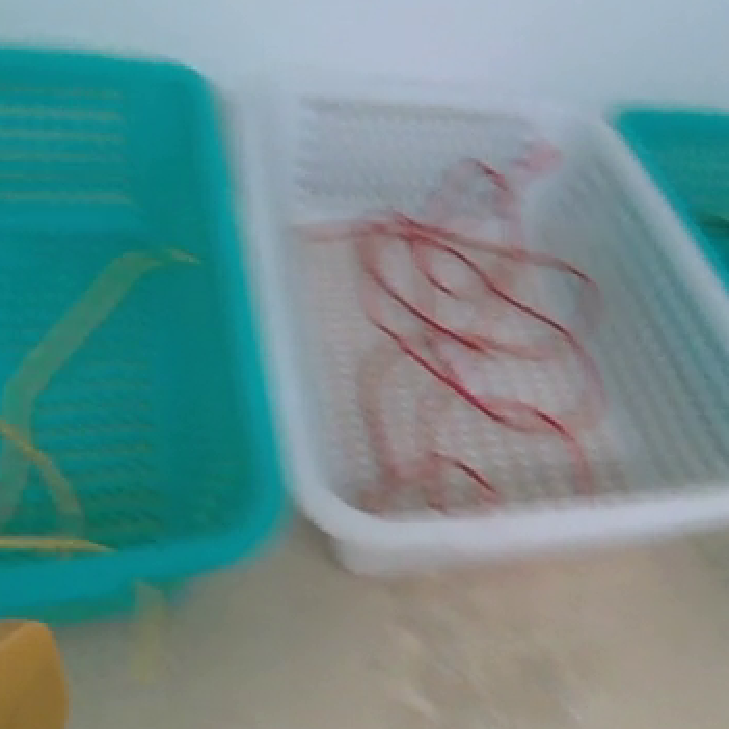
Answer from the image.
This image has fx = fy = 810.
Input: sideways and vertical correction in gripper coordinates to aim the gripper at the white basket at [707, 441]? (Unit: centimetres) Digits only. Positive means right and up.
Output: [14.3, -17.3]
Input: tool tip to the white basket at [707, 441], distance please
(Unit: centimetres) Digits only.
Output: 39.0
